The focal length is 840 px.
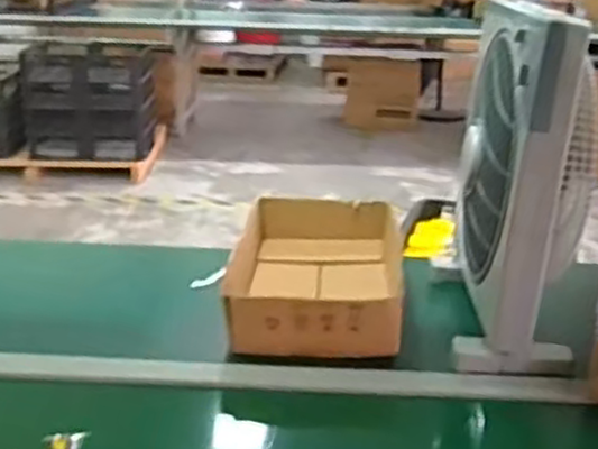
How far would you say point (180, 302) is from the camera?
121.4 cm

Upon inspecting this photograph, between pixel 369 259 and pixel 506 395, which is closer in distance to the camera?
pixel 506 395

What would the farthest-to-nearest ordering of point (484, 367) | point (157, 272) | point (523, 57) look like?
1. point (157, 272)
2. point (484, 367)
3. point (523, 57)

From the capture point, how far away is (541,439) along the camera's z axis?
101.3 centimetres

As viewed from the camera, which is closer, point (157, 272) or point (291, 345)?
point (291, 345)

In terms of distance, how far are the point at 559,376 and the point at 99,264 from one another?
68.4 cm

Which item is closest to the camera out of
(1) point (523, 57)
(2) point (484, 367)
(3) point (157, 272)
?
(1) point (523, 57)

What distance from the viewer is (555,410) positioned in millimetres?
1002

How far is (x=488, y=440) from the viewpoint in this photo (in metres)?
1.052

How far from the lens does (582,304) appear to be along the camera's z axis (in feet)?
3.279

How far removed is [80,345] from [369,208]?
1.671 ft

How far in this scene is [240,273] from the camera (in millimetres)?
1183

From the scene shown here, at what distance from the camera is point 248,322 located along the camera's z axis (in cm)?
100.6

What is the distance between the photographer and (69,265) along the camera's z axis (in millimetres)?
1267

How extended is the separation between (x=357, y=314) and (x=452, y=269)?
269 millimetres

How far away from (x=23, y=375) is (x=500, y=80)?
65.5 centimetres

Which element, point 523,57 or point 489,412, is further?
point 489,412

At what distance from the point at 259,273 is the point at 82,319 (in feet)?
0.863

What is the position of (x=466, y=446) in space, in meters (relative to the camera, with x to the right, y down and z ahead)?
(0.218, 0.289, 1.086)

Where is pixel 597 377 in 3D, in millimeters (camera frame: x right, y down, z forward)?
(334, 171, 927)

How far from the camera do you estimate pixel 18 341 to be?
112.1 centimetres

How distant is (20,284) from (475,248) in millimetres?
647

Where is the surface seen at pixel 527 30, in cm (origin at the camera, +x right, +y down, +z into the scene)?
(25.2, -21.3, 91.1)
